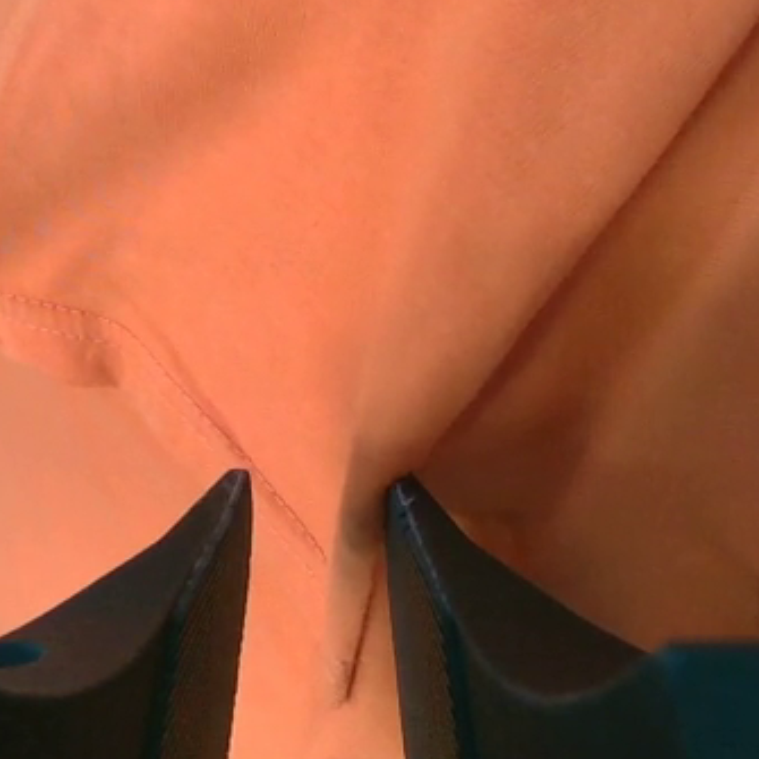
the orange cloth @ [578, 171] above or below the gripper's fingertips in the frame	Above.
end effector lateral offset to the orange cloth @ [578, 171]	Right 0.03 meters.
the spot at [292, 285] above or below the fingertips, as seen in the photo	Above.
